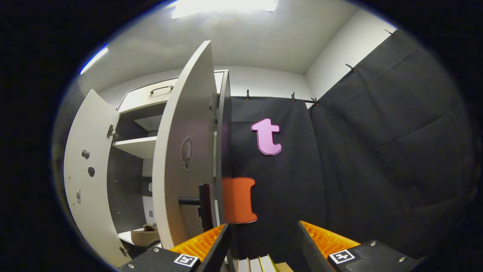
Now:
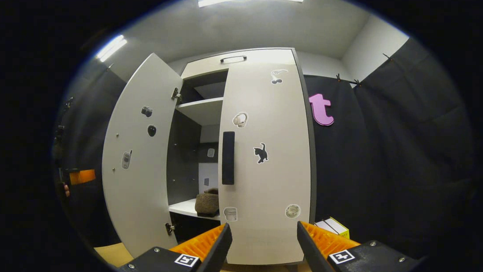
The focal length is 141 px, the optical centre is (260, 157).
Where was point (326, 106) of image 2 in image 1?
[274, 133]
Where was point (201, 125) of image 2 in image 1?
[143, 158]
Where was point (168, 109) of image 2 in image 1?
[104, 148]
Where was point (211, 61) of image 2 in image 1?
[144, 93]
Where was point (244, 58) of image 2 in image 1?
[171, 88]
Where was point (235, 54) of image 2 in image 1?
[166, 83]
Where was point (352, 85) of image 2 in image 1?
[308, 105]
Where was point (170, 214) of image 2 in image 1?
[120, 240]
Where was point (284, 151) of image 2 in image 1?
hidden
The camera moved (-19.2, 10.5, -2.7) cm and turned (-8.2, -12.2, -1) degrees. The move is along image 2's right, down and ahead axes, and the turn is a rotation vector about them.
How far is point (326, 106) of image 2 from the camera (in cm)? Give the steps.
In image 1: (274, 133)
Lens distortion: too large to triangulate
Estimated depth ~ 87.8 cm
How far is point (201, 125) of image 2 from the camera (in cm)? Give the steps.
In image 1: (143, 158)
Lens distortion: too large to triangulate
Estimated depth ~ 71.7 cm
